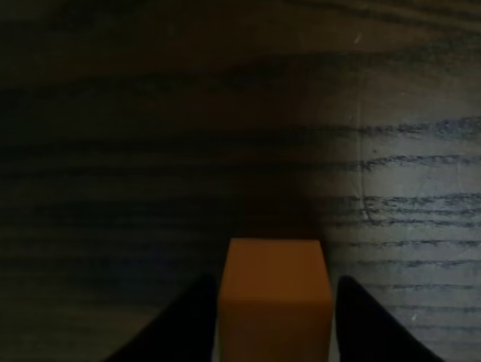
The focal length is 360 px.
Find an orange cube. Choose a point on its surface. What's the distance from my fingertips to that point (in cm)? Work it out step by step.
Where the fingertips would meet: pixel (272, 296), depth ~ 9.6 cm
Orange cube: pixel (275, 300), depth ~ 7.8 cm
Forward = object depth - fingertip depth = 7.8 - 9.6 = -1.8 cm
Right of the fingertips ~ 0.1 cm
Down from the fingertips ~ -0.6 cm
Total distance = sqrt(forward**2 + right**2 + down**2) = sqrt((-1.8)**2 + 0.1**2 + (-0.6)**2) = 1.9 cm
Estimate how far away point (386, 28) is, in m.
0.085
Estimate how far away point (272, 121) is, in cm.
9.2
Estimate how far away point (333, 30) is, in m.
0.086
